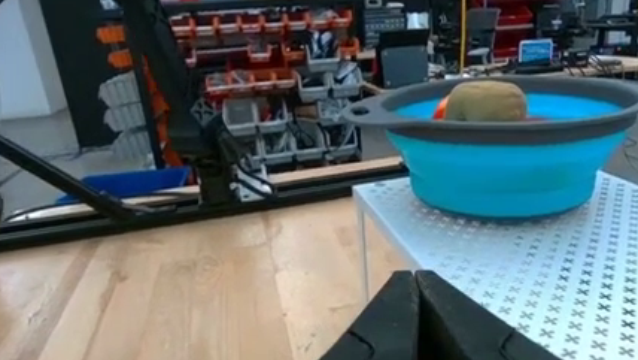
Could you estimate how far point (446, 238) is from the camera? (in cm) I'd estimate 32.5 cm.
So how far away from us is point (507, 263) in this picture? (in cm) I'd say 28.2 cm.
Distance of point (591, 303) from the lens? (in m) Maybe 0.237 m.
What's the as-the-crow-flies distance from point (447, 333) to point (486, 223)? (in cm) About 28.7 cm, straight-line.
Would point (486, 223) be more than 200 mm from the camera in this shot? yes
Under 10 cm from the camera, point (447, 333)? yes
